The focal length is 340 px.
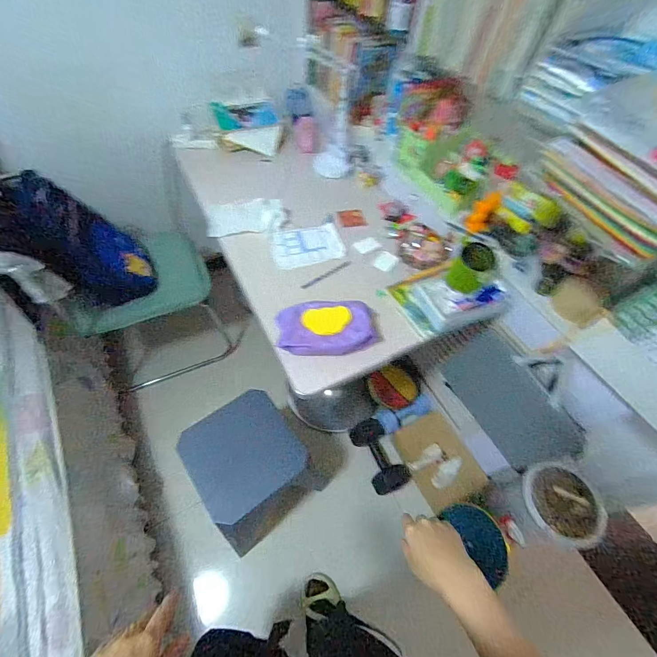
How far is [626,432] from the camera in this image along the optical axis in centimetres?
93.5

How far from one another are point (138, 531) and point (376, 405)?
945 mm

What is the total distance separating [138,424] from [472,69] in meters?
1.655

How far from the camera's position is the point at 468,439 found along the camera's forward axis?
1372 mm

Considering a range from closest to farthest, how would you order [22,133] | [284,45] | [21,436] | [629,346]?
1. [629,346]
2. [21,436]
3. [22,133]
4. [284,45]

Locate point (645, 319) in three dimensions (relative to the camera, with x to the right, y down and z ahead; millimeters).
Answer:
(580, -17, 621)

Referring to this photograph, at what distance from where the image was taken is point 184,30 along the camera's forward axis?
3.740 feet

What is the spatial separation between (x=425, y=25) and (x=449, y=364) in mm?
945

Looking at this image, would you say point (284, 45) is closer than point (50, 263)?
No

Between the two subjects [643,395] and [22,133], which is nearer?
[643,395]

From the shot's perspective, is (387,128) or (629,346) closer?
(629,346)

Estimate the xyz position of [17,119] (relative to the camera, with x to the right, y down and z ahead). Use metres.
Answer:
(-0.920, -0.618, 1.003)

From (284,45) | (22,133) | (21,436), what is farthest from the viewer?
(284,45)

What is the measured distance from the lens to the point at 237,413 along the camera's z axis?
1067 millimetres

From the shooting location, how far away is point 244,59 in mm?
1248

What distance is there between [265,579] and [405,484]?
0.623 meters

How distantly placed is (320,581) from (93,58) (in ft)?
5.991

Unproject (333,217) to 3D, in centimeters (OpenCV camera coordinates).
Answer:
(1.6, -35.0, 107.3)

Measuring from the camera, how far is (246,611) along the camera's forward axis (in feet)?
3.918

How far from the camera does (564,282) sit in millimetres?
761

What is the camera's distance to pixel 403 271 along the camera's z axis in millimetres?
989

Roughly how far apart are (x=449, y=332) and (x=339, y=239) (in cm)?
49.7

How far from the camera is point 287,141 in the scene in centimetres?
129.2
